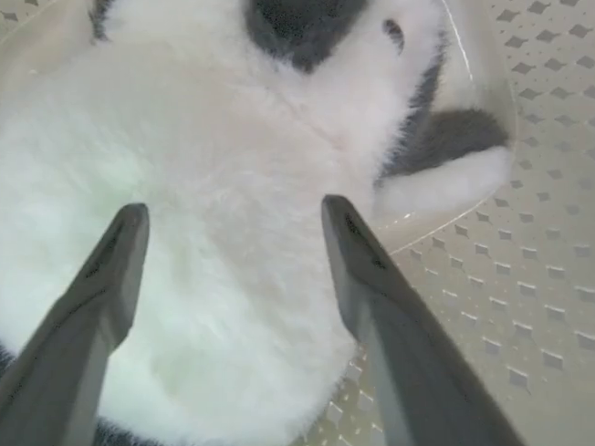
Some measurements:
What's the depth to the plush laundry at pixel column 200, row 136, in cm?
12.3 centimeters

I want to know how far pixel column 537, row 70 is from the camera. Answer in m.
0.213 meters

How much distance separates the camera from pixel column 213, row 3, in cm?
12.7 centimeters

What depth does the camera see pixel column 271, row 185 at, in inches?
5.1 inches

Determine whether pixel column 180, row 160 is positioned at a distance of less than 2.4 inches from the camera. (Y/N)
N

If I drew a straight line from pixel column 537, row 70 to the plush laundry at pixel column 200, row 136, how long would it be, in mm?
171 millimeters

